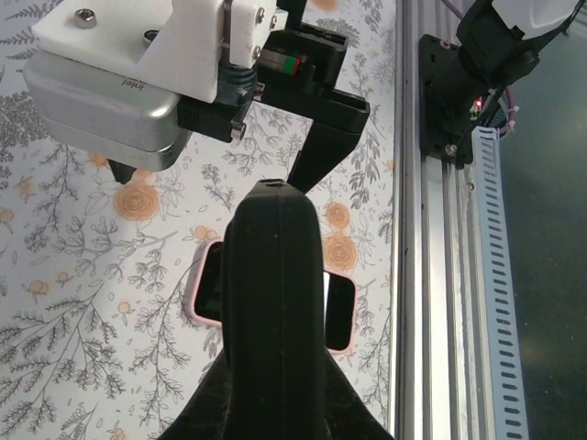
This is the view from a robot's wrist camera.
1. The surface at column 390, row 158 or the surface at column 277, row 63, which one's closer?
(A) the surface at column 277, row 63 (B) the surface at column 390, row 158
(A) the surface at column 277, row 63
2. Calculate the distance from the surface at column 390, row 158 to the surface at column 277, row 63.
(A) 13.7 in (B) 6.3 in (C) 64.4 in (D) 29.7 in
(A) 13.7 in
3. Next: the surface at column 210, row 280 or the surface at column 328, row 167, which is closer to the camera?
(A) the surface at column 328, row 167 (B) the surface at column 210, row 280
(A) the surface at column 328, row 167
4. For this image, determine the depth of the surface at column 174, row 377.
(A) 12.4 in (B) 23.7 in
(A) 12.4 in
